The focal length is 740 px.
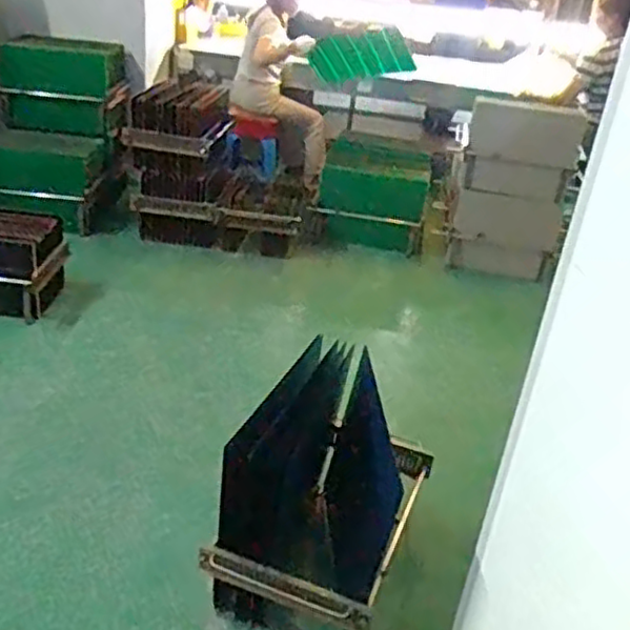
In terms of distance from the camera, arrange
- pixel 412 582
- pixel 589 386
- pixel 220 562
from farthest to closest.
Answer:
pixel 412 582, pixel 220 562, pixel 589 386

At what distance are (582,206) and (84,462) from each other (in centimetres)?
170.0

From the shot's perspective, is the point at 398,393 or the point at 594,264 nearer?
the point at 594,264

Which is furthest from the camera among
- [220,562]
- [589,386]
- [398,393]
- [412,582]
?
[398,393]

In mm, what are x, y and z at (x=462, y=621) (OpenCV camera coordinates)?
(309, 644, 1564)

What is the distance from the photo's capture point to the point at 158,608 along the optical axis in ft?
5.967

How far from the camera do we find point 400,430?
2.409m

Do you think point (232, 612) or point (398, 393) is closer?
point (232, 612)

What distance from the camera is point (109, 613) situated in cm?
179.8

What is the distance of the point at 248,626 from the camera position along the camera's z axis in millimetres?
1772

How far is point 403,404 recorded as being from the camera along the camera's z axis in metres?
2.547

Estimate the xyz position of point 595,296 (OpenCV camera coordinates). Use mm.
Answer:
(467, -31, 1247)

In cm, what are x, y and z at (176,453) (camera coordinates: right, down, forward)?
(-44.6, 44.6, 235.7)

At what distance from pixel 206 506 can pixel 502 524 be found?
3.080ft

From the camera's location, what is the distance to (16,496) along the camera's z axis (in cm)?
211.6

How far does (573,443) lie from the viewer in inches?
54.83

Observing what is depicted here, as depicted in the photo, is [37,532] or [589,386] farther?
[37,532]

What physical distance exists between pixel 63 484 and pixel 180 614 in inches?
23.96

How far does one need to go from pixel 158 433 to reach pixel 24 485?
1.547 feet

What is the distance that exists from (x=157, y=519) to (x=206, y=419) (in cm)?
52.7

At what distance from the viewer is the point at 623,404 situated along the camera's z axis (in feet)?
4.339

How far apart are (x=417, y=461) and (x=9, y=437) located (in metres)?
1.306

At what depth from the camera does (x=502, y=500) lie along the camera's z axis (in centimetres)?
150.0
